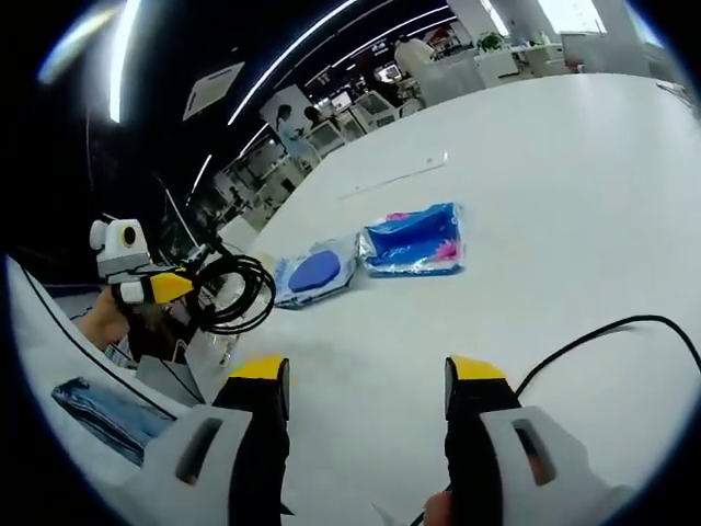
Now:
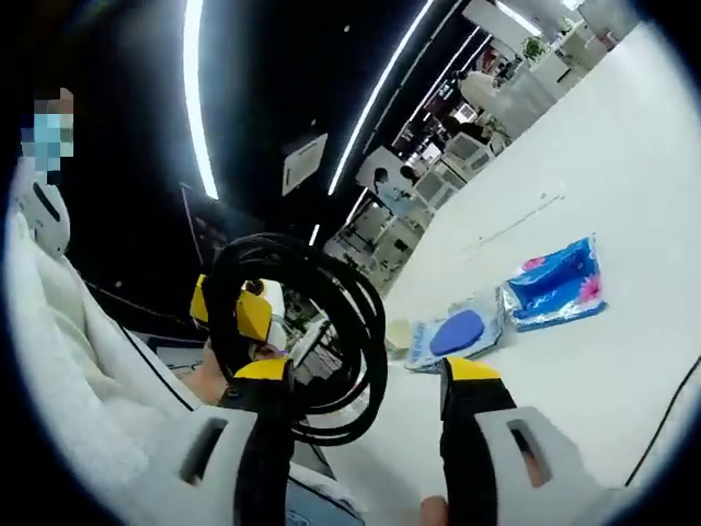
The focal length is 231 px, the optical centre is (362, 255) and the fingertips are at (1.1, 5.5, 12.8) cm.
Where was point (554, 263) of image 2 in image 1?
[415, 219]
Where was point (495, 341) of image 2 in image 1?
[346, 283]
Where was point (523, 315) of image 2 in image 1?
[376, 262]
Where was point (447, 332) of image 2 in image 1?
[306, 270]
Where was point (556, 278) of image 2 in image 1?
[416, 234]
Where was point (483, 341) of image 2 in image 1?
[336, 281]
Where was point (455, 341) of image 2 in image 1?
[311, 279]
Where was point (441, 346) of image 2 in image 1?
[299, 283]
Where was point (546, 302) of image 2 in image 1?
[401, 254]
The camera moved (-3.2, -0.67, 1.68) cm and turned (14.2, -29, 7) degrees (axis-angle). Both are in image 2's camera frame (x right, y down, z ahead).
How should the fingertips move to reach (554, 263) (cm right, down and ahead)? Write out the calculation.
Match in image 1: (415, 219)
Lens distortion: too large to triangulate
Depth ≈ 19.5 cm
Right of the camera ≈ 21.9 cm
Down from the camera ≈ 0.9 cm
From the fingertips = (right, down, depth) - fingertips = (21.9, 0.9, 19.5) - (1.1, 5.5, 12.8) = (20.8, -4.6, 6.7) cm
Is that point where the fingertips would close? no
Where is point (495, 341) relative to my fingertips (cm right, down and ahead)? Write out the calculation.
Match in image 1: (346, 283)
Lens distortion: too large to triangulate
Depth ≈ 23.9 cm
Right of the camera ≈ 16.6 cm
Down from the camera ≈ 10.6 cm
From the fingertips = (right, down, depth) - fingertips = (16.6, 10.6, 23.9) - (1.1, 5.5, 12.8) = (15.5, 5.1, 11.1) cm
Is that point where the fingertips would close? no
